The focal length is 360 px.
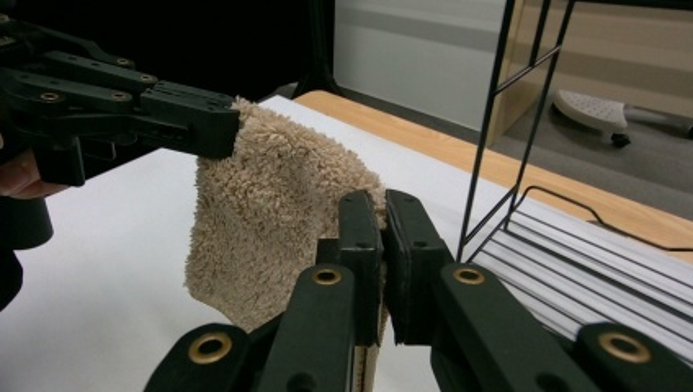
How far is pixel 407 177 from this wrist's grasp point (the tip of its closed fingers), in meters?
0.355

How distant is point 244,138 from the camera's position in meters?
0.160

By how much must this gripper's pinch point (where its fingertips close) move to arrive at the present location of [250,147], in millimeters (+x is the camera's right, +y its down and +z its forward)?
(-51, -28, 46)

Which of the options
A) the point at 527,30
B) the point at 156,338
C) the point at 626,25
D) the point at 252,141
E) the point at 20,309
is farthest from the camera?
the point at 527,30

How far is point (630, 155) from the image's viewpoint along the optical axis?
4.859 ft

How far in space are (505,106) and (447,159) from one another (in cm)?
121.9

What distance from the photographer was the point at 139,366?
0.286 meters

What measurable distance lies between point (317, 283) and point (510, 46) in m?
1.500

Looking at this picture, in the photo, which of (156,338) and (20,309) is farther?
(20,309)

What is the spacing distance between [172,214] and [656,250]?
1.715 feet

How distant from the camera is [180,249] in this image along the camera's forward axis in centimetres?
38.3

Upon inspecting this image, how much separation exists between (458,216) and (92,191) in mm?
472

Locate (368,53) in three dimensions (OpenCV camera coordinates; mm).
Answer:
(112, -705, 1753)

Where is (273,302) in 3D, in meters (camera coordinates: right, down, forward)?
(-0.034, 0.050, 0.166)

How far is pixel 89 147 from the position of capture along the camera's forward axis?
0.185 meters

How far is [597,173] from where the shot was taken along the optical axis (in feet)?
4.600

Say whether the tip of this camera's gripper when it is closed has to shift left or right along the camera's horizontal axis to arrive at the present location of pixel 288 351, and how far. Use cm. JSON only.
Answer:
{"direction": "left", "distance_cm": 1.7}

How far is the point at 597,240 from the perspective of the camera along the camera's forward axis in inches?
14.23

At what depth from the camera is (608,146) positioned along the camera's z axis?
5.067 feet

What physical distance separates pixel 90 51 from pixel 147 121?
60 mm

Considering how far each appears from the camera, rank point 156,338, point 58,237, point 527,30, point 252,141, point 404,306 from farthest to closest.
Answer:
point 527,30, point 58,237, point 156,338, point 252,141, point 404,306

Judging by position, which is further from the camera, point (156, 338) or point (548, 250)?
point (548, 250)

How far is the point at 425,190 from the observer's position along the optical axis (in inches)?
17.22

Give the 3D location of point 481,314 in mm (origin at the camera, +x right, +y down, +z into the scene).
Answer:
(22, 19, 58)

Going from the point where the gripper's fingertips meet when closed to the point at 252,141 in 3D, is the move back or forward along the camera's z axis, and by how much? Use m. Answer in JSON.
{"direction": "forward", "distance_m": 0.045}

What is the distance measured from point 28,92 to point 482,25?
1491 mm

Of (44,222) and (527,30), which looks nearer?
(44,222)
